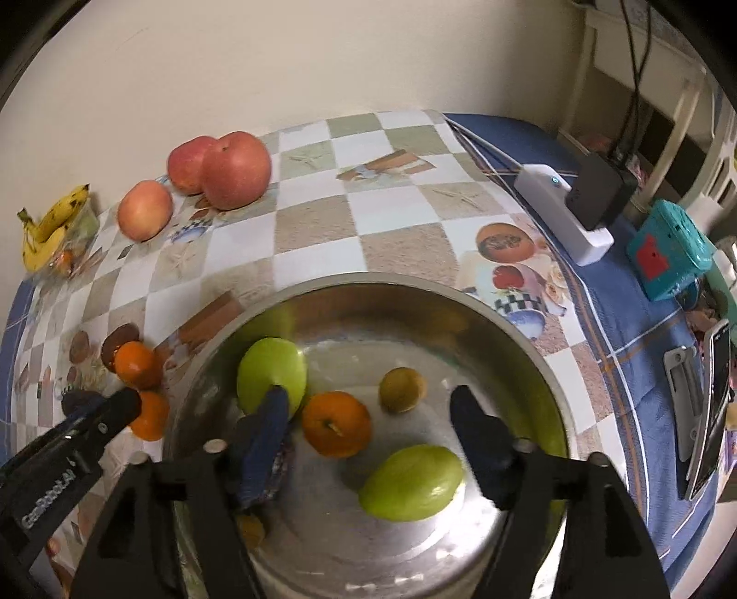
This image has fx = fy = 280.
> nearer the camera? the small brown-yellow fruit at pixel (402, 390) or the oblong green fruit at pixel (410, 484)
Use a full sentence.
Between the small brown-yellow fruit at pixel (402, 390) and the oblong green fruit at pixel (410, 484), the one that comes first in depth is the oblong green fruit.
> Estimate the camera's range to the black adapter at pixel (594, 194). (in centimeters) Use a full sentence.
The black adapter at pixel (594, 194) has a depth from the camera of 16.3 cm.
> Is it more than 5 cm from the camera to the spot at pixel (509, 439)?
yes
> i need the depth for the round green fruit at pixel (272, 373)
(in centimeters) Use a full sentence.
In camera coordinates, the round green fruit at pixel (272, 373) has a depth of 14.1 cm.
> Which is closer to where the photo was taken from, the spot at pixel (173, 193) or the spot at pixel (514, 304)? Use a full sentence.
Between the spot at pixel (173, 193) and the spot at pixel (514, 304), the lens is nearest to the spot at pixel (514, 304).
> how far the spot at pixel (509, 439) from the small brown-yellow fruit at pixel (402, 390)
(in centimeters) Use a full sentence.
A straight line from the spot at pixel (509, 439) to the small brown-yellow fruit at pixel (402, 390) would be 8.0 cm long.
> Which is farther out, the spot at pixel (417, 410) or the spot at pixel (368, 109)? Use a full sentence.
Out of the spot at pixel (417, 410) and the spot at pixel (368, 109), the one further from the camera is the spot at pixel (368, 109).
